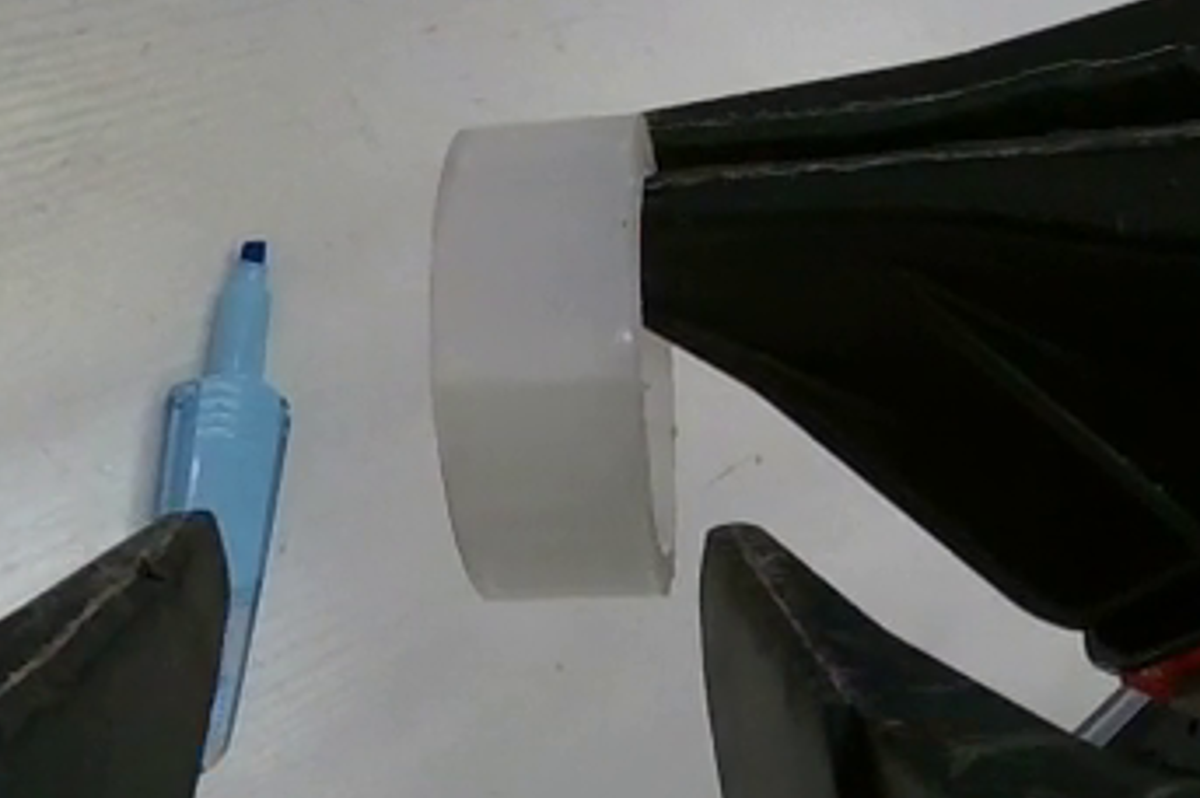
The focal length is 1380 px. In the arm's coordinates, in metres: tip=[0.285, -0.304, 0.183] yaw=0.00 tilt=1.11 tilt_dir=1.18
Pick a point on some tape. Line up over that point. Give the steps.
Tape: pixel (551, 365)
Going straight down, the gripper lands at: (456, 548)
Gap right in the image ~ -0.005 m (measured parallel to the ground, though from here the point appears right of the landing spot)
Gap up in the image ~ 0.018 m
Image right, in the arm's axes = (cos(yaw), sin(yaw)) = (cos(0.00), sin(0.00)) = (1.000, 0.000)
Image up, in the arm's axes = (-sin(yaw), cos(yaw)) = (0.000, 1.000)
Move = gap right * image right + gap up * image up = -0.005 * (1.000, 0.000) + 0.018 * (0.000, 1.000) = (-0.005, 0.018) m
New position = tip + move = (0.285, -0.304) + (-0.005, 0.018) = (0.280, -0.286) m
Length of the move = sqrt((-0.005)**2 + 0.018**2) = 0.019 m
Lined up already (within 0.02 m)? 0.019 < 0.02, so yes
